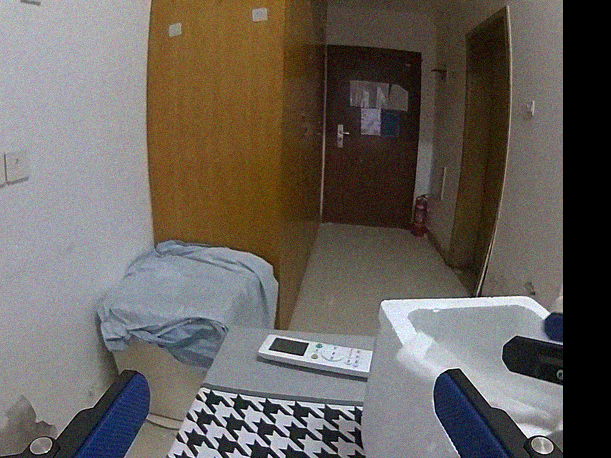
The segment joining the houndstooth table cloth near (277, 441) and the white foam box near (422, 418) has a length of two hundred one millimetres.
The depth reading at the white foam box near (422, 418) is one hundred seventy-two millimetres.
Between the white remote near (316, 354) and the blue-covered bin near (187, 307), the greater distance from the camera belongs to the blue-covered bin.
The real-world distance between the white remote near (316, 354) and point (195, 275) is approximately nine hundred four millimetres.
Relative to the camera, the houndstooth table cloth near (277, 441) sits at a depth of three hundred twelve millimetres.
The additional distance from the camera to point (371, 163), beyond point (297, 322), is one thousand seven hundred seventy-seven millimetres.
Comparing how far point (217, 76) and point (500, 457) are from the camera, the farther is point (217, 76).
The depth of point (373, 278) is two thousand four hundred ninety-four millimetres.
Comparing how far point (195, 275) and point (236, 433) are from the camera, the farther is point (195, 275).
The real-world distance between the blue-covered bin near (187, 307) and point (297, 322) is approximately nine hundred eighty-nine millimetres.
